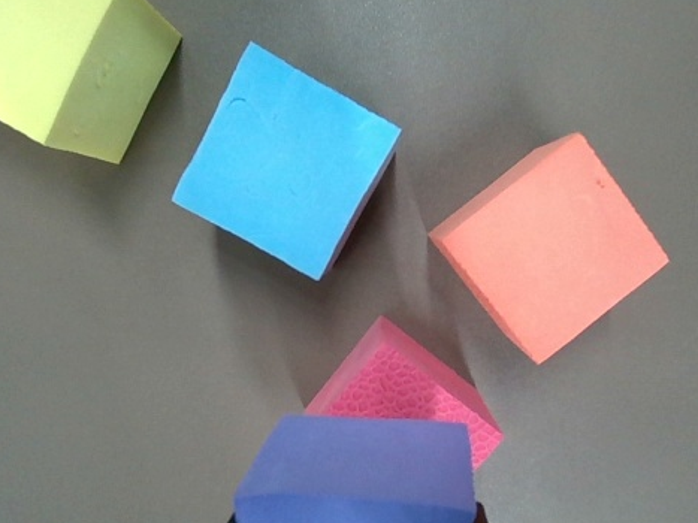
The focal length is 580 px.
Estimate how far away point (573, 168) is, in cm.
20.4
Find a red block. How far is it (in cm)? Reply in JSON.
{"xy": [408, 404], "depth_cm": 21.6}
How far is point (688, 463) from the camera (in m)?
0.291
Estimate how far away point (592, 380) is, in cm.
28.2
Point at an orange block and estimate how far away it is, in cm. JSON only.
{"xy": [550, 244], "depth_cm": 20.9}
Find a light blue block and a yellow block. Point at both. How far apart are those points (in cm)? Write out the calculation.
Light blue block: pixel (286, 160), depth ≈ 20.1 cm
Yellow block: pixel (42, 51), depth ≈ 19.1 cm
Gap in the image plane ≈ 8.6 cm
Depth gap = 20.1 − 19.1 = 1.0 cm
Distance = √(gap in the image plane² + depth gap²) = √(8.6² + 1.0²) = 8.7 cm
